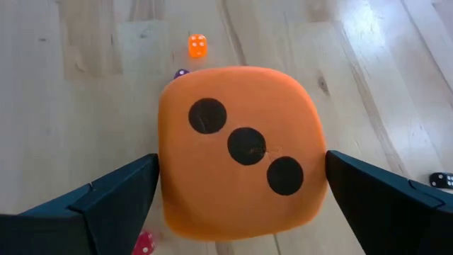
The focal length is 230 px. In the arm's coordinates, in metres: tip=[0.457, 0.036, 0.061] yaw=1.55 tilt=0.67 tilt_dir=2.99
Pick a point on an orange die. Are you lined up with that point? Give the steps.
Orange die: pixel (242, 149)
Going straight down, the gripper lands at: (247, 164)
Offset right in the picture ≈ -0.004 m
Offset up in the picture ≈ 0.006 m
Picture right, in the arm's axes = (cos(yaw), sin(yaw)) = (cos(1.55), sin(1.55)) = (0.021, 1.000)
Picture up, in the arm's axes = (-sin(yaw), cos(yaw)) = (-1.000, 0.021)
Move = offset right * picture right + offset up * picture up = -0.004 * (0.021, 1.000) + 0.006 * (-1.000, 0.021) = (-0.006, -0.004) m
Target = tip + move = (0.457, 0.036) + (-0.006, -0.004) = (0.451, 0.032) m
Length of the move = sqrt((-0.006)^2 + (-0.004)^2) = 0.007 m
Lined up (within 0.02 m)? 0.007 < 0.02, so yes
